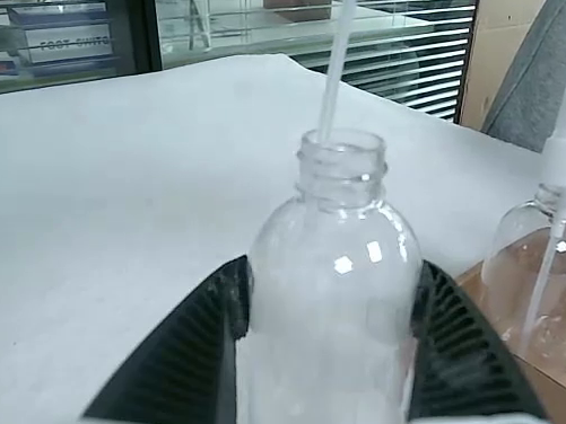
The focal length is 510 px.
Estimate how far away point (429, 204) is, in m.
0.401
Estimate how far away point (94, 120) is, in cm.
49.2
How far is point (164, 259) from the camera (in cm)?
31.0
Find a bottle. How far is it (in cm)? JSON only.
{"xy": [336, 259], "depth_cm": 11.6}
